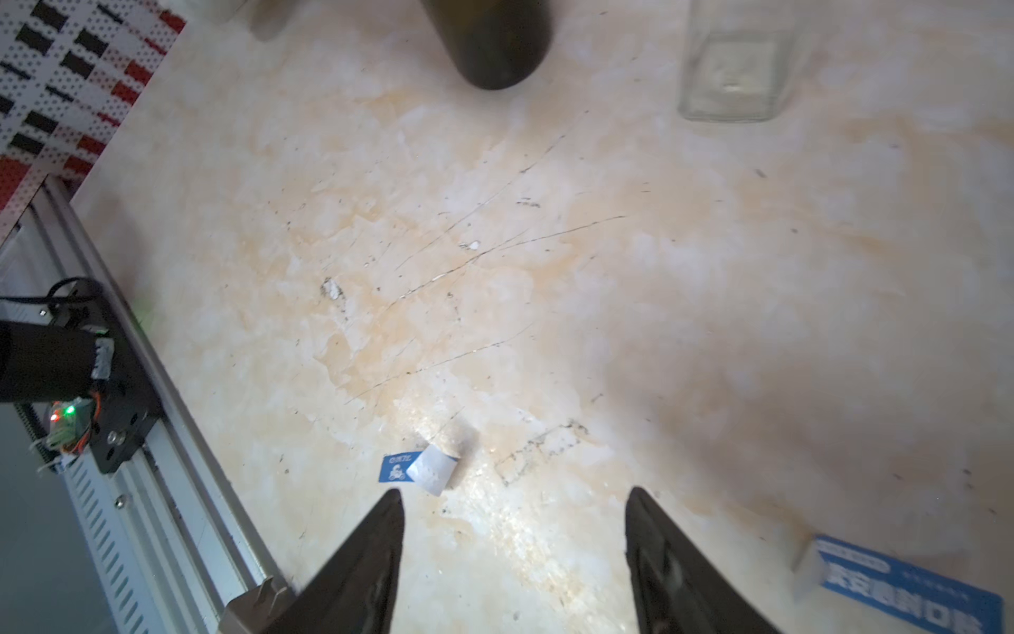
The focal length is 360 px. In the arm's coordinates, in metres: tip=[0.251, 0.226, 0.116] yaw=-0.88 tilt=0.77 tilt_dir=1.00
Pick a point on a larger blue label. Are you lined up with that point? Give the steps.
Larger blue label: pixel (899, 593)
Spot straight below the gripper: (570, 463)
Error right in the picture ≈ 0.135 m
Error up in the picture ≈ -0.043 m
Picture right, in the arm's axes = (cos(yaw), sin(yaw)) = (cos(-0.88), sin(-0.88)) = (0.637, -0.771)
Picture up, in the arm's axes = (-sin(yaw), cos(yaw)) = (0.771, 0.637)
Move = error right · picture right + error up · picture up = 0.135 · (0.637, -0.771) + (-0.043) · (0.771, 0.637) = (0.053, -0.131) m
Target = tip + move = (0.251, 0.226) + (0.053, -0.131) = (0.304, 0.095) m
Distance to move = √(0.053² + (-0.131)²) = 0.141 m
Lined up (within 0.02 m)? 0.141 ≥ 0.02, so no
